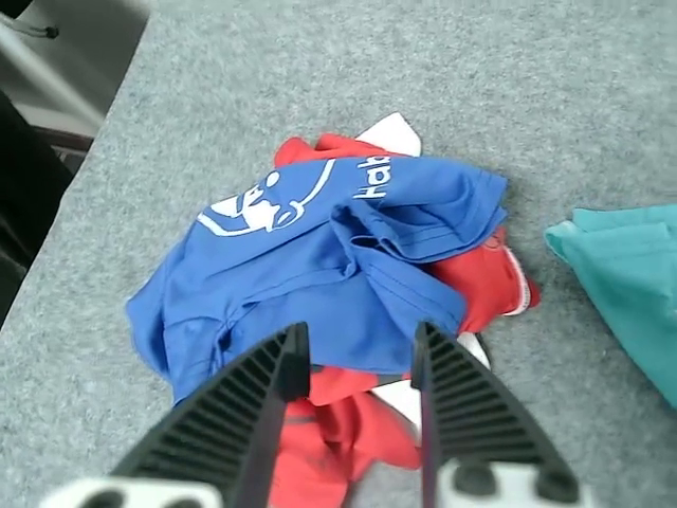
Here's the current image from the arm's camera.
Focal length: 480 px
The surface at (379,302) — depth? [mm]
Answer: 272 millimetres.
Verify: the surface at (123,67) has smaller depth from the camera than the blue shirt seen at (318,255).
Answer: No.
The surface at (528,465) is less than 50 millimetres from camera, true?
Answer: No.
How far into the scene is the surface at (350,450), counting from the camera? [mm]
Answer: 284 millimetres.
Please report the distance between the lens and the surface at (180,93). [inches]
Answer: 17.3 inches.
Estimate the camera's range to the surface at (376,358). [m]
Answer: 0.253 metres.
